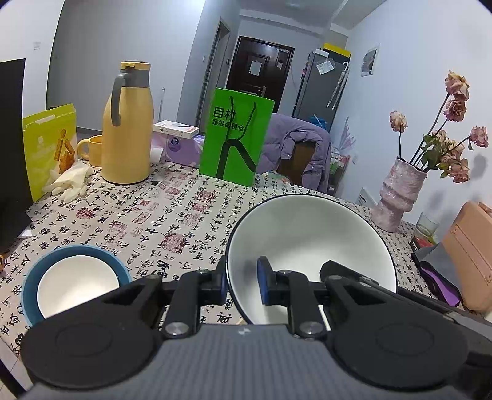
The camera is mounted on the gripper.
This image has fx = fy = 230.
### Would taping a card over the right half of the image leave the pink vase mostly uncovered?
no

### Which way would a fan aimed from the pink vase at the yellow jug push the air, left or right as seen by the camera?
left

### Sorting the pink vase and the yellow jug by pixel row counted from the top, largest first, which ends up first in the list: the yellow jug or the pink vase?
the pink vase

